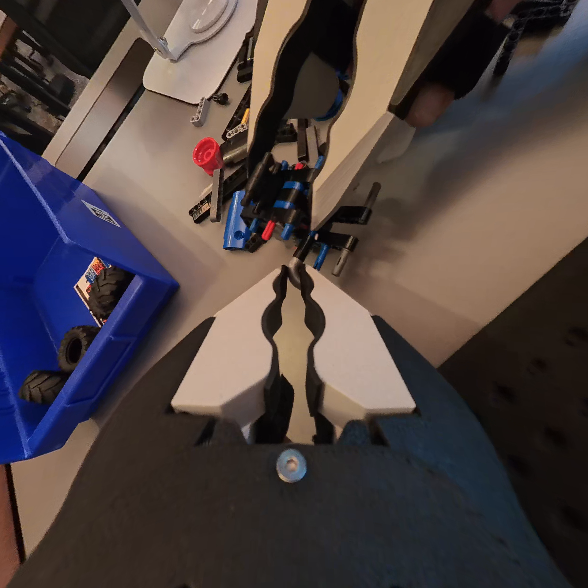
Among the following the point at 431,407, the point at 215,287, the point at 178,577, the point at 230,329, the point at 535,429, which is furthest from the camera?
the point at 215,287

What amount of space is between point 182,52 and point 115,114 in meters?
0.142

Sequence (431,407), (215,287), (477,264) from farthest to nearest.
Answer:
(215,287)
(477,264)
(431,407)

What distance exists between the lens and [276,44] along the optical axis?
11.8 cm

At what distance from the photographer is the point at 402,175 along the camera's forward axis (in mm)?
185

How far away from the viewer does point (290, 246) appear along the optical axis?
213 millimetres

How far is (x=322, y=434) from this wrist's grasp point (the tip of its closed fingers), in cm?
11.8

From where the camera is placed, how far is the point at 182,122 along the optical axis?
1.001ft

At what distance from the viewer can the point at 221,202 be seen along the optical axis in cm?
24.4

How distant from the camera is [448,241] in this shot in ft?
0.541

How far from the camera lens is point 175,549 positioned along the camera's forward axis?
3.9 cm

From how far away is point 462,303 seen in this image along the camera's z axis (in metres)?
0.155

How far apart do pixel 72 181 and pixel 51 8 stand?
111.7 cm

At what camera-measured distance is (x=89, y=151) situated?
0.387m

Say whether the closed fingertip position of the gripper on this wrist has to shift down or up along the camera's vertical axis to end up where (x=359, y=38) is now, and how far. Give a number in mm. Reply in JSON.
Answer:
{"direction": "up", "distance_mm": 83}

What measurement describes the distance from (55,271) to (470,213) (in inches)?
19.75

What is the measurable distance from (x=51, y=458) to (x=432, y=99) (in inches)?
18.68

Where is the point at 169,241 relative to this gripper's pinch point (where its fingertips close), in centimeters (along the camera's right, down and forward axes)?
(-13.9, -4.4, 12.4)

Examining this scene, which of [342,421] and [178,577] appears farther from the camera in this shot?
[342,421]

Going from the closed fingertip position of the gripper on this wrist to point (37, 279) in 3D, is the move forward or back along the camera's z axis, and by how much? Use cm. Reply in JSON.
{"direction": "forward", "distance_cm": 22.4}

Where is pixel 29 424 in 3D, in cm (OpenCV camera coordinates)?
(-25.4, 12.6, 23.7)

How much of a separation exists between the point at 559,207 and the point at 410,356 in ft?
0.503

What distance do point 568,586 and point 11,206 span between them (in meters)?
0.521

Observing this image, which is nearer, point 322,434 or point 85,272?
point 322,434

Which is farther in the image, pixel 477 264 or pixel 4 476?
pixel 4 476

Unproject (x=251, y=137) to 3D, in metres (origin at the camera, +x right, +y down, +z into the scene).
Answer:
(-0.024, -0.089, 0.141)

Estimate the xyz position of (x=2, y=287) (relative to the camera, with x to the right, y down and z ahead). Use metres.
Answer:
(-0.414, -0.009, 0.351)
